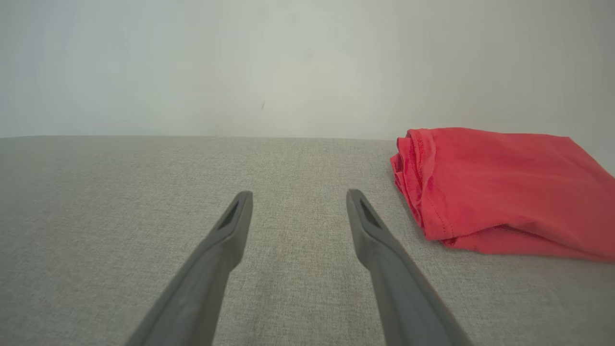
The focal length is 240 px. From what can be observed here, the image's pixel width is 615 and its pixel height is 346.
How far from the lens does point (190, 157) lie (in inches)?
11.24

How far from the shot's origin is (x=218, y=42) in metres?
0.427

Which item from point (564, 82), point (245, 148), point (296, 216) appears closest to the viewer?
point (296, 216)

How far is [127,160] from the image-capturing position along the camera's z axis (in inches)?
10.81

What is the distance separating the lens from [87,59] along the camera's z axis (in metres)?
0.464

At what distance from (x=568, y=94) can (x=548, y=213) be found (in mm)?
444

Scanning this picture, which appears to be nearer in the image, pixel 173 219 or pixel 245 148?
pixel 173 219

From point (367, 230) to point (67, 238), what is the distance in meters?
0.235

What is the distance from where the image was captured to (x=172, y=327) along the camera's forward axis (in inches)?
2.09

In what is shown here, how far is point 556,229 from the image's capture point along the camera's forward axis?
160 mm

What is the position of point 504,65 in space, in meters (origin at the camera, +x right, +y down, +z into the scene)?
(0.346, -0.225, 0.404)

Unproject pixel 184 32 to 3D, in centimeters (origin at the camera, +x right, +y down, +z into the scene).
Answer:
(-22.9, -29.2, 42.2)

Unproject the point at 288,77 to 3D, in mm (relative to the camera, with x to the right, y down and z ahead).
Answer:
(-40, -220, 452)

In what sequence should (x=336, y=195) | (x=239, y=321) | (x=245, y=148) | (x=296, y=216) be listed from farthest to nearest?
(x=245, y=148) > (x=336, y=195) > (x=296, y=216) > (x=239, y=321)

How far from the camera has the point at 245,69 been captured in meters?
0.451

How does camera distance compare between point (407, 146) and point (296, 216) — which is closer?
point (296, 216)

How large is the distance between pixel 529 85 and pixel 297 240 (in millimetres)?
531

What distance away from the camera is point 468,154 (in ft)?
0.738

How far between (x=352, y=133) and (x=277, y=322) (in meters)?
0.433

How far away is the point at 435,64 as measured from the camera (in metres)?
0.415

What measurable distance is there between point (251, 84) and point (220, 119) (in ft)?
0.355

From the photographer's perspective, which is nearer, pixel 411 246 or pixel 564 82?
pixel 411 246

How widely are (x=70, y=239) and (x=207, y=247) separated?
0.187 m
